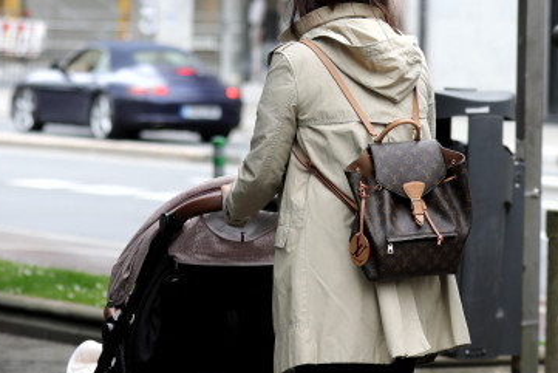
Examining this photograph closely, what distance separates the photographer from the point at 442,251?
10.4m

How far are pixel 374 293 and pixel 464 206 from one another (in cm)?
37

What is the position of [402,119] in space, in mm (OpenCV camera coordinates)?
(313, -168, 10495)

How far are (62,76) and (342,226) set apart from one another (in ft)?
173

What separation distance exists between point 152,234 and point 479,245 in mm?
5111

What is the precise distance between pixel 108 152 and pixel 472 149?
4069 cm

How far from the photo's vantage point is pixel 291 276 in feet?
33.7

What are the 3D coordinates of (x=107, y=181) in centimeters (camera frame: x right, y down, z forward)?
(-191, -5, 4611)

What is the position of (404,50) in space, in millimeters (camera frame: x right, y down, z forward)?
(318, -345, 10534)

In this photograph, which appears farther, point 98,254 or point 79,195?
point 79,195

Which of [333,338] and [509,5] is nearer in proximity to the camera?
[333,338]

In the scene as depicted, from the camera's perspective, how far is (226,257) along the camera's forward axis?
36.0 feet

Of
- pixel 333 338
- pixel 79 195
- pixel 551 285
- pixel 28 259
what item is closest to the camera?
pixel 333 338

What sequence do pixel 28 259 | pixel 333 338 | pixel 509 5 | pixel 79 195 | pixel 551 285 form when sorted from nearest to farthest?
pixel 333 338 < pixel 551 285 < pixel 28 259 < pixel 79 195 < pixel 509 5

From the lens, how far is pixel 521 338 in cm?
1666

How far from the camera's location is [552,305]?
656 inches

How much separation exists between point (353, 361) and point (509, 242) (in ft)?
20.5

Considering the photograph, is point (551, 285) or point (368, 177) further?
point (551, 285)

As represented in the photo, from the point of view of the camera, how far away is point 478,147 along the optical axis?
15802 mm

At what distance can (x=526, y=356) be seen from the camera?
16756mm

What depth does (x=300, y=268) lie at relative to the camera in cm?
1026

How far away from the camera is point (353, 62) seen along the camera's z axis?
1047 cm

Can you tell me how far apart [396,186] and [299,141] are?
12.1 inches
